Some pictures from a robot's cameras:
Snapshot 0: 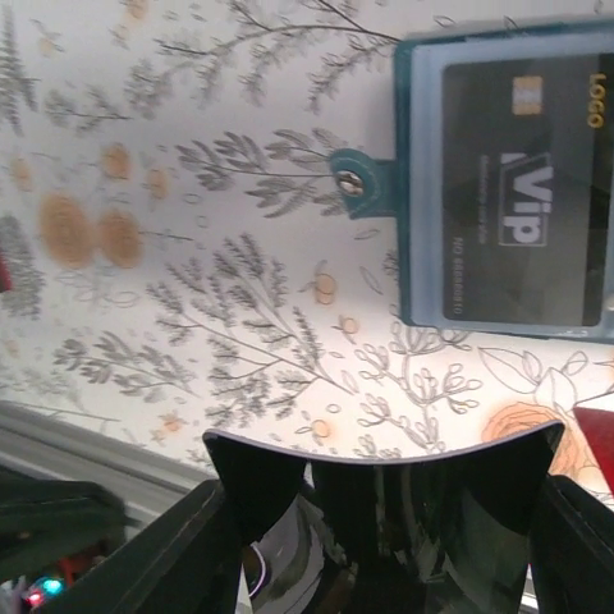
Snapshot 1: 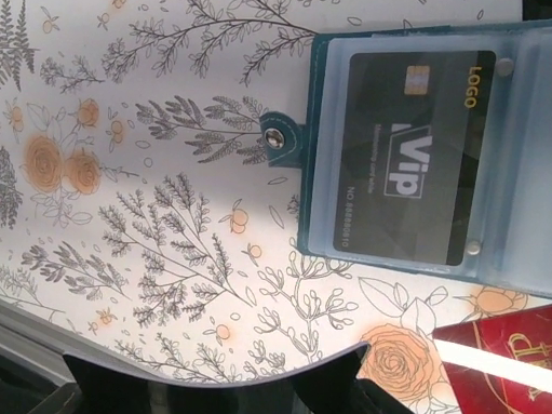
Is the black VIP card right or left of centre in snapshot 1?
right

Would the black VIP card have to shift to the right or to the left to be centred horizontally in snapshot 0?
left

